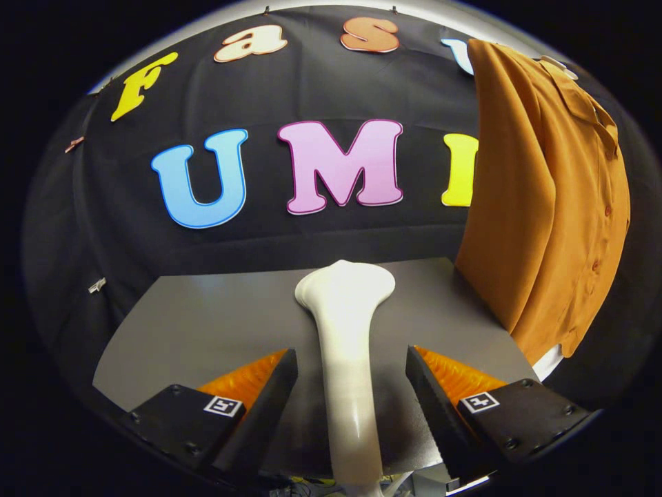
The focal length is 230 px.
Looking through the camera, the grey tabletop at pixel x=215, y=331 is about 234 millimeters away.
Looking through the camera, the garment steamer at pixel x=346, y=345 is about 166 millimeters away.
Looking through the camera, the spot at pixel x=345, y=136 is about 606 millimeters away.
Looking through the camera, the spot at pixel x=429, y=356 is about 120 millimeters away.
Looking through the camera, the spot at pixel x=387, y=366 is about 181 millimeters away.
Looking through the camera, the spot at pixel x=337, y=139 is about 608 millimeters away.
